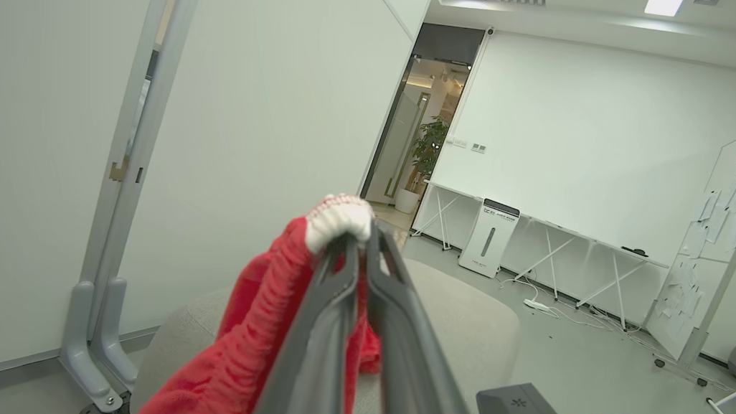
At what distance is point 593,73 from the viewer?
11.691 ft

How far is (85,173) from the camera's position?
62.9 cm

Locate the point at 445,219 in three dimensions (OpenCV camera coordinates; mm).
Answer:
(921, 157, 4214)

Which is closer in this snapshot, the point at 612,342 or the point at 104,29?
the point at 104,29

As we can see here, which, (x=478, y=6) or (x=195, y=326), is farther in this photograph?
(x=478, y=6)

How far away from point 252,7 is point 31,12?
0.436 metres

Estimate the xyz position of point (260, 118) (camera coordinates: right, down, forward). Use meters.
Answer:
(-0.291, -0.242, 0.949)

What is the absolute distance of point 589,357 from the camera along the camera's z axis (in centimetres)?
210.8

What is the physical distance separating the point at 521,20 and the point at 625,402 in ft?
12.183

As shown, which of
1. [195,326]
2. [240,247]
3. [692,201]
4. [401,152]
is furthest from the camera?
[401,152]

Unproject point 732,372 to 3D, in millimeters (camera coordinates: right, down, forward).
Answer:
(2824, 1283, 2658)

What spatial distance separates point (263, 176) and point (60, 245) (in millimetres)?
518

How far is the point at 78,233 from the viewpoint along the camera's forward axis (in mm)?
651

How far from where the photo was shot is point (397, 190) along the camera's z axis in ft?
16.612

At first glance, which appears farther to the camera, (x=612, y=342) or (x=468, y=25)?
(x=468, y=25)

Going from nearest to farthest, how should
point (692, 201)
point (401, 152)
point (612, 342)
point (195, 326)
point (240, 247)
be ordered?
point (195, 326)
point (240, 247)
point (612, 342)
point (692, 201)
point (401, 152)

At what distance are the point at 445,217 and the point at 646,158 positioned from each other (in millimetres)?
1963

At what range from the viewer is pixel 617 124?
340.4cm

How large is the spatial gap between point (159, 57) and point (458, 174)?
148.13 inches

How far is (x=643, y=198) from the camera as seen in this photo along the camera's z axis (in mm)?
3223

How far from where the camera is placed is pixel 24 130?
1.724 ft

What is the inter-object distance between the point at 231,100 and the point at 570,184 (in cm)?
355.5

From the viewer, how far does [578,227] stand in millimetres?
3464
